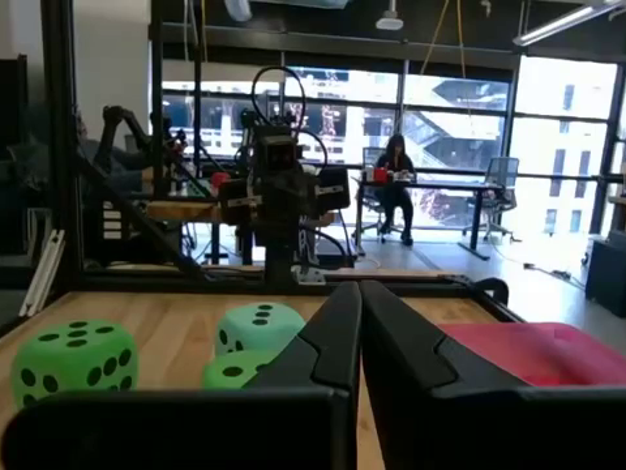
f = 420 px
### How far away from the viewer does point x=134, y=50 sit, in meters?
4.10 m

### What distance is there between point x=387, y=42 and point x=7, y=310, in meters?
4.68 m

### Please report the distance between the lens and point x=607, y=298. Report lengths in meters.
3.33 m

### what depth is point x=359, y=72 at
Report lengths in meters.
4.65 m

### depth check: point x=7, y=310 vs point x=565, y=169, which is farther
point x=565, y=169

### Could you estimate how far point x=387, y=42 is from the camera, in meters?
4.59 m

